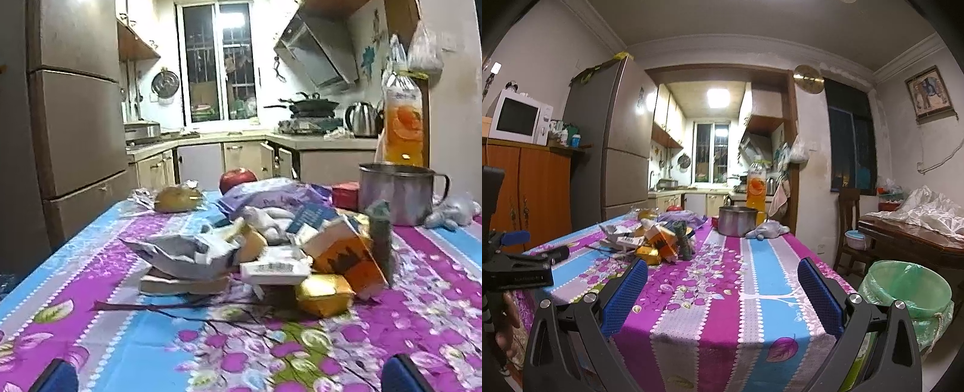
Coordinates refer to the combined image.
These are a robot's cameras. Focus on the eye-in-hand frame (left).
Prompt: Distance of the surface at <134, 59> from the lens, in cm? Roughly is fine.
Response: 331 cm

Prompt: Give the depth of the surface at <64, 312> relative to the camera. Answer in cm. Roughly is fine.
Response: 34 cm

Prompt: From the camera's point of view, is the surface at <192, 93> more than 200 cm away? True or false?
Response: true

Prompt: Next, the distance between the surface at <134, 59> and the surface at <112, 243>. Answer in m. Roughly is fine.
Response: 3.22 m

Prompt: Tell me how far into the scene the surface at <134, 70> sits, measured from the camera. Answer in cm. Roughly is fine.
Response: 345 cm

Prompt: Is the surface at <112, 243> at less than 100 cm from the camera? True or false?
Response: true

